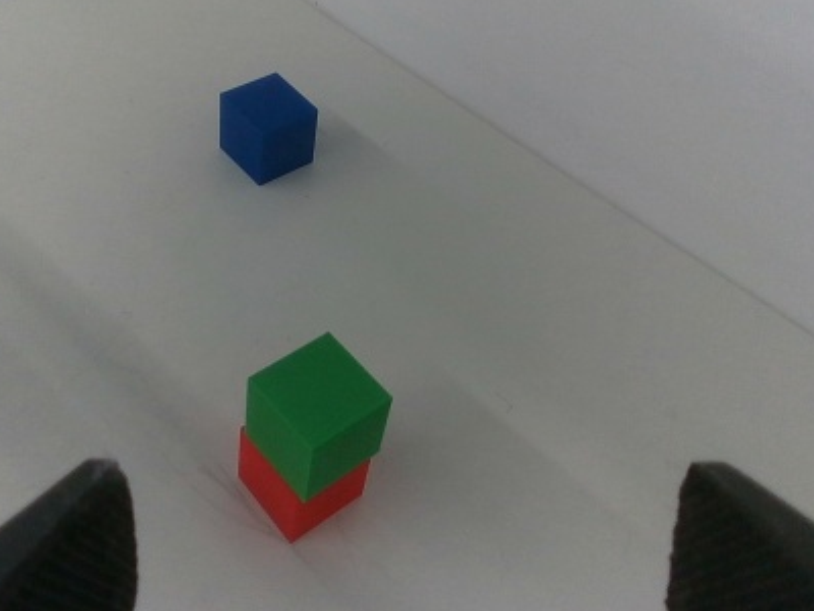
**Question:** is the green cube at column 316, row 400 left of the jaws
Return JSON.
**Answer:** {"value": true}

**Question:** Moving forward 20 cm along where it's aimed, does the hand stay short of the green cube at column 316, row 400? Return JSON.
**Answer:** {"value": true}

